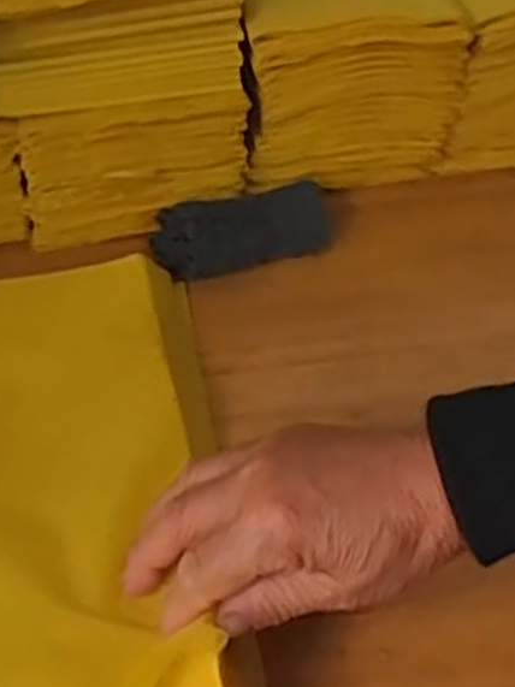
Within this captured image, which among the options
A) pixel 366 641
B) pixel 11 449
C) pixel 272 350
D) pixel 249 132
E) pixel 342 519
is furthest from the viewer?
pixel 249 132

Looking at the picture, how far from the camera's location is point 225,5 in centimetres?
51.9

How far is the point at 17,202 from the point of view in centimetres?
56.5

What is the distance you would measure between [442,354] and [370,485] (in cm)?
19.5

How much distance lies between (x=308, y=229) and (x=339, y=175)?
0.060 m

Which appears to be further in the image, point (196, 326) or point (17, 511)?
point (196, 326)

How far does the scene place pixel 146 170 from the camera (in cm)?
57.0

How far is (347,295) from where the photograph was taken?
548mm

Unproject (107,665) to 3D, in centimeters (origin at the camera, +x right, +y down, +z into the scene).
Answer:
(-6.0, 12.8, 36.4)

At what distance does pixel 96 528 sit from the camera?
0.411 meters

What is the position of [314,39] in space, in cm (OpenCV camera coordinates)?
(3.4, -18.0, 53.1)

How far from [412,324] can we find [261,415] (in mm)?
112

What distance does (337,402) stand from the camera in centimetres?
48.9

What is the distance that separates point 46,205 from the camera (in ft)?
1.843

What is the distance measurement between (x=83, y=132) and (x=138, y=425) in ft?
0.630

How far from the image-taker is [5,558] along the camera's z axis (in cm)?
39.6

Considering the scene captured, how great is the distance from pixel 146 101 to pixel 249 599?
317 millimetres

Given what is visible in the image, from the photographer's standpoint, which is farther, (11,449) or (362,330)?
(362,330)

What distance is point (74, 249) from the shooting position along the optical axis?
583mm

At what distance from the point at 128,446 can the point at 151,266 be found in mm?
134

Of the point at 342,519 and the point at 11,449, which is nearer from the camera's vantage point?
the point at 342,519

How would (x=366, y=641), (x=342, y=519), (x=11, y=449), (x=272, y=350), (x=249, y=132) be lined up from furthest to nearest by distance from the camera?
1. (x=249, y=132)
2. (x=272, y=350)
3. (x=11, y=449)
4. (x=366, y=641)
5. (x=342, y=519)

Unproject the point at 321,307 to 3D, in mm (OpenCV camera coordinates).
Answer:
(38, -22, 542)
